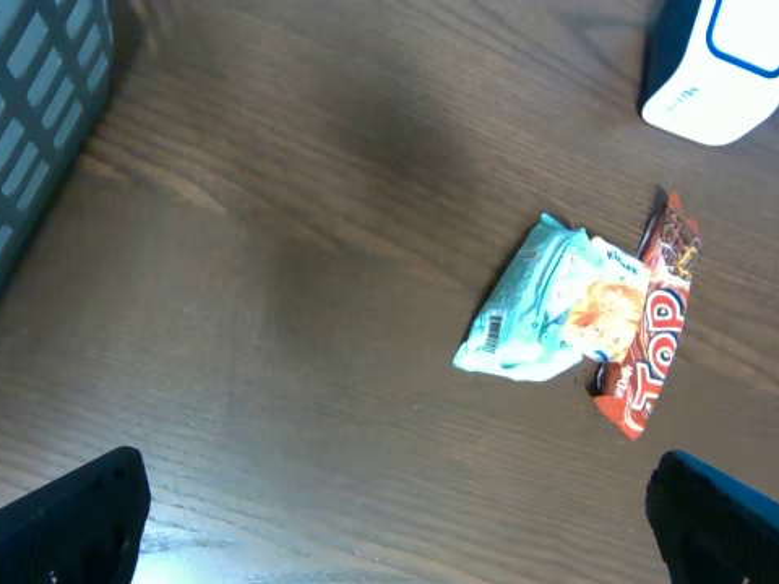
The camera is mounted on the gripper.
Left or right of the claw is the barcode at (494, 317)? The answer is right.
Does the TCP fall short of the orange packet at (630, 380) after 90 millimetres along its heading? Yes
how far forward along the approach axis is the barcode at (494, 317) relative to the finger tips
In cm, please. Close to 22.8 centimetres.
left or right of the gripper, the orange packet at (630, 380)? I'd say right.
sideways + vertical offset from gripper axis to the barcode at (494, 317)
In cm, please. Move the gripper 6.4 centimetres right and 9.1 centimetres down.
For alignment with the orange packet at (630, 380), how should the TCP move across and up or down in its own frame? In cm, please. Move 15.8 centimetres right and 13.6 centimetres down.
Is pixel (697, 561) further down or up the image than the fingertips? In the image, pixel (697, 561) appears further down.
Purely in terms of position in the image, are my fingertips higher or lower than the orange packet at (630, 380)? The fingertips are lower in the image.
